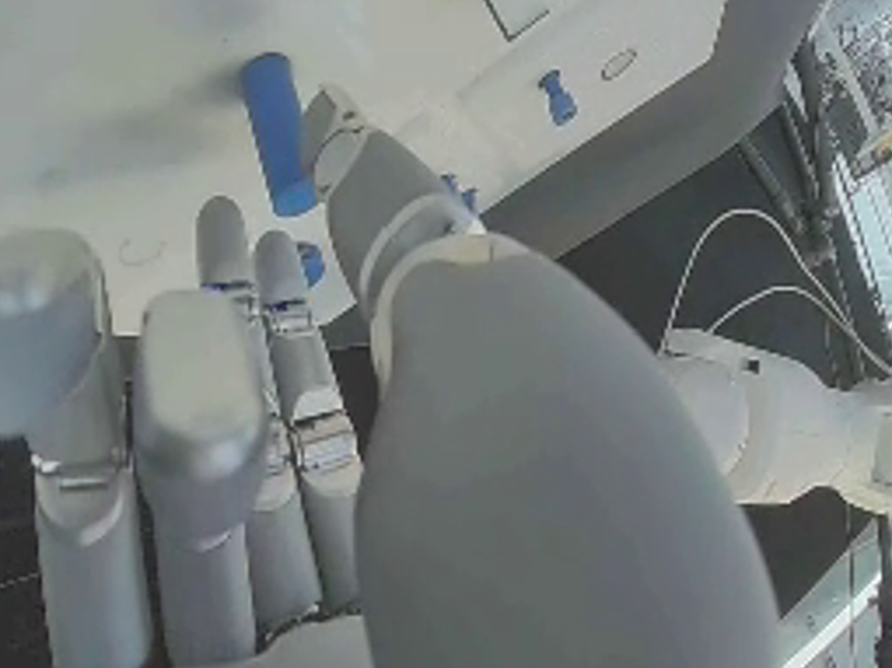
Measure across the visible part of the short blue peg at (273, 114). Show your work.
Actual span ≈ 4.4 cm
Opposite edges: (261, 58), (296, 215)
Span in the image = sqrt((296 - 261)^2 + (215 - 58)^2) = 161 px
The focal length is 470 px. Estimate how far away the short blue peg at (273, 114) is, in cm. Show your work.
Depth = focal length * actual span / span in the image = 470 * 4.4 / 161 = 12.8 cm
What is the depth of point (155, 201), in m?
0.181
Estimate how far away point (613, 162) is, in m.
0.422
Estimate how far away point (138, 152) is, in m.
0.153
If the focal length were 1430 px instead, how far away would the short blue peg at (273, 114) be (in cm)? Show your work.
Depth = focal length * actual span / span in the image = 1430 * 4.4 / 161 = 39.1 cm
